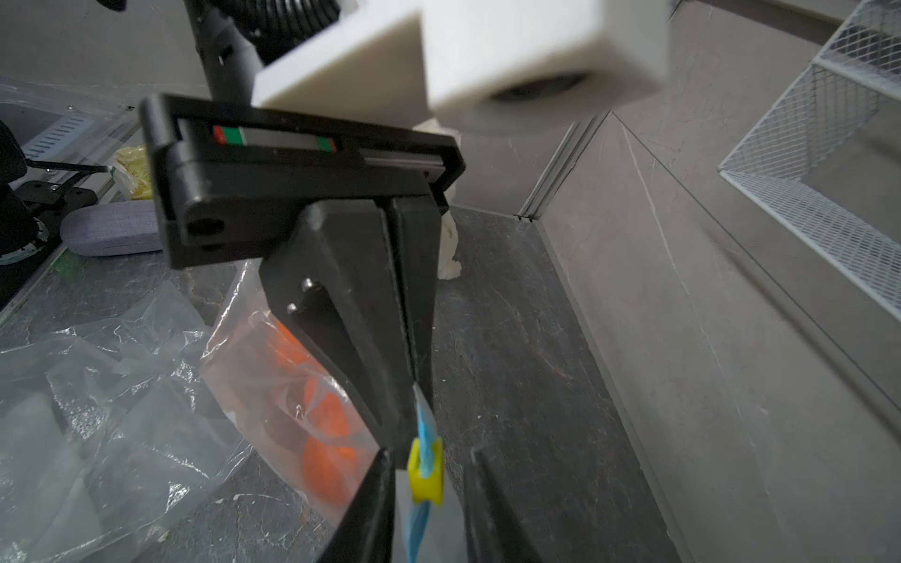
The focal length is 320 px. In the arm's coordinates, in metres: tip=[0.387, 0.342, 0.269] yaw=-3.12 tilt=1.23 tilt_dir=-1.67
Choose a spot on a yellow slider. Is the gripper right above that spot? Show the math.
Yellow slider: at (426, 470)
Where the gripper would land: (437, 461)
Offset right in the image ≈ -0.006 m
Offset up in the image ≈ -0.005 m
Image right, in the arm's axes = (cos(yaw), sin(yaw)) = (cos(-3.12), sin(-3.12)) = (-1.000, -0.022)
Image up, in the arm's axes = (-sin(yaw), cos(yaw)) = (0.022, -1.000)
Move = offset right × image right + offset up × image up = -0.006 × (-1.000, -0.022) + (-0.005) × (0.022, -1.000) = (0.006, 0.005) m
Goal = tip + move = (0.387, 0.342) + (0.006, 0.005) = (0.393, 0.347) m
Distance to move = √(0.006² + 0.005²) = 0.008 m
Lined up (within 0.02 m)? 0.008 < 0.02, so yes
